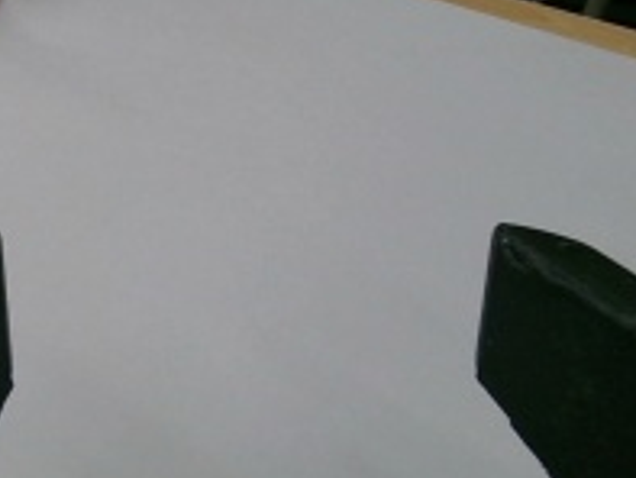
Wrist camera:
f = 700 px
Q1. Depth to the surface at x=140, y=318, please. Answer in cm. Tell me briefly.
A1. Seen from the camera, the surface at x=140, y=318 lies at a depth of 23 cm.

Q2. Distance of the surface at x=560, y=85 from the lens, in cm? Tell me briefly.
A2. Seen from the camera, the surface at x=560, y=85 lies at a depth of 36 cm.

Q3. So how far is the surface at x=560, y=85 from the surface at x=56, y=473, in cm? Tell me briefly.
A3. The distance from the surface at x=560, y=85 to the surface at x=56, y=473 is 29 cm.

Q4. How far from the camera would you say the surface at x=56, y=473 is, in cm? Tell me briefly.
A4. Looking through the camera, the surface at x=56, y=473 is about 19 cm away.

Q5. What distance is the surface at x=595, y=150 from the camera at, in cm? Tell me briefly.
A5. The range from the camera to the surface at x=595, y=150 is 32 cm.

Q6. Could you tell me how far apart the surface at x=140, y=318 and the surface at x=185, y=4 really are, in cm? Tell me briefly.
A6. The surface at x=185, y=4 lies at a distance from the surface at x=140, y=318 of about 23 cm.

